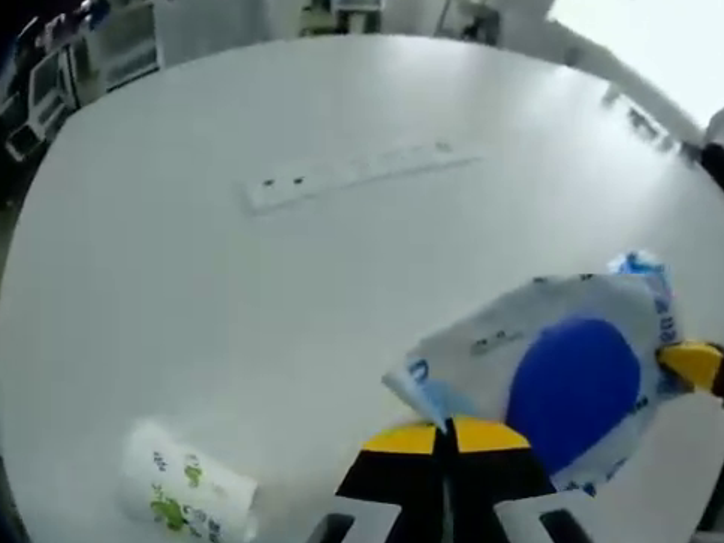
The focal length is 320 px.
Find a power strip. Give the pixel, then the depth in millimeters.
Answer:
[353, 169], 353 millimeters

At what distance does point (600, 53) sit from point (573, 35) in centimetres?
27.3

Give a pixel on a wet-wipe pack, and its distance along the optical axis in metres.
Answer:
[555,371], 0.121 metres

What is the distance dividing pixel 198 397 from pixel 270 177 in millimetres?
234

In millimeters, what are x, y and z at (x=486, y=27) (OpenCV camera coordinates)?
(872, -2038, 1904)

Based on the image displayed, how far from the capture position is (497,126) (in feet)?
1.53

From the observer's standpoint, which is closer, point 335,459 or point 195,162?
point 335,459

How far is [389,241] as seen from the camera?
0.30 m

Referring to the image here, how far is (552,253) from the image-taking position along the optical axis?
0.31 meters

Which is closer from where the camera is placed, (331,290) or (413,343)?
(413,343)

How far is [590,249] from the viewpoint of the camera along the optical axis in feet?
1.07

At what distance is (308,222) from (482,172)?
0.763 feet

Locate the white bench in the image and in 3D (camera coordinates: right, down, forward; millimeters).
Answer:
[226,289], at (-118, 14, 256)

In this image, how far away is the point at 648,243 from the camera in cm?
35.5

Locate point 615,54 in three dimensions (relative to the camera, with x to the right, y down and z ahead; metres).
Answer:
(1.623, -1.591, 1.289)

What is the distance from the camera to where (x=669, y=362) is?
0.13 metres

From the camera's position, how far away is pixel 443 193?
34.6 cm

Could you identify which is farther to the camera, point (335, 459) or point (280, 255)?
point (280, 255)

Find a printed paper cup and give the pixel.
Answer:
[189,492]

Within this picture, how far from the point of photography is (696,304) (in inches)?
11.60

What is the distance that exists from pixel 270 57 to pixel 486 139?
49.6 centimetres
